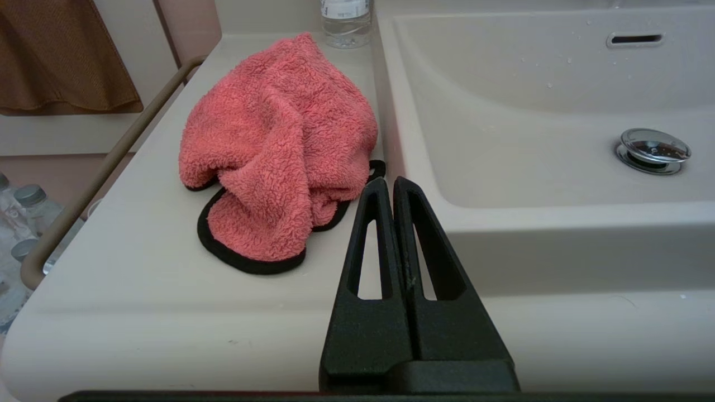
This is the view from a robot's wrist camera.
Suppose the planner flips the frame vertically. Which side, right or left, holds the drain plug?
=> Right.
Could the robot's hand less easily wrap fully around the drain plug than around the towel at pixel (279, 137)?
=> No.
In a smallest-to-largest lineup, would putting the drain plug after the towel at pixel (279, 137) be a mistake?
=> Yes.
If the drain plug were pushed a little toward the right edge of the frame, would it get farther from the centre?
=> Yes.
